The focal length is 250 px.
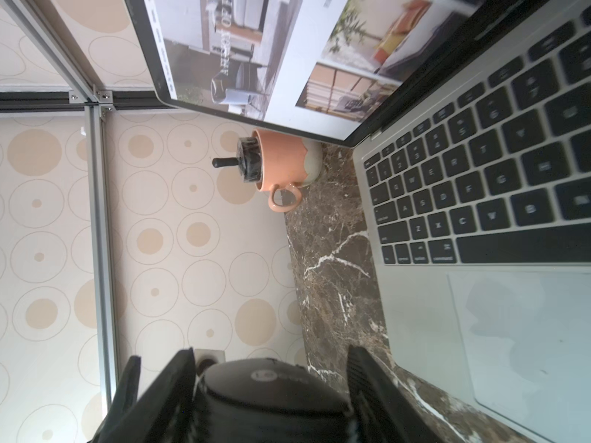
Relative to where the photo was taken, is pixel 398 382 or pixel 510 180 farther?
pixel 398 382

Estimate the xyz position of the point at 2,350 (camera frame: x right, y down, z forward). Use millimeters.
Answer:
(-590, 243, 445)

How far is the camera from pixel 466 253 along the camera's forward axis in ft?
0.584

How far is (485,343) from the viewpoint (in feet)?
0.570

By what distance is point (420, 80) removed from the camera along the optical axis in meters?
0.184

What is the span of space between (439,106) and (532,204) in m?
0.082

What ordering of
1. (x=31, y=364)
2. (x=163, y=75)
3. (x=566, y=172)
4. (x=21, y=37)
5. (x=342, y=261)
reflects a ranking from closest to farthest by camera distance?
(x=566, y=172), (x=163, y=75), (x=342, y=261), (x=21, y=37), (x=31, y=364)

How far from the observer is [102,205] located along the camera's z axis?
510 millimetres

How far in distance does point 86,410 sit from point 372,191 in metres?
0.683

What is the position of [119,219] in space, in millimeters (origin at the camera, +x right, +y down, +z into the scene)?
(-414, -5, 543)

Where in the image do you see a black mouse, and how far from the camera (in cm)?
(265, 391), 7.4 cm

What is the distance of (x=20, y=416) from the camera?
44.2cm

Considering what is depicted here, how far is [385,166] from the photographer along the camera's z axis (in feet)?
0.788

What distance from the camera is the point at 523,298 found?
0.151 m

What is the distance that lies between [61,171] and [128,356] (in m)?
0.419

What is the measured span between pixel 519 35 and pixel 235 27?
0.153 metres

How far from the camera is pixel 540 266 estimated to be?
0.142 m

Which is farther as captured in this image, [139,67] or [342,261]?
[139,67]
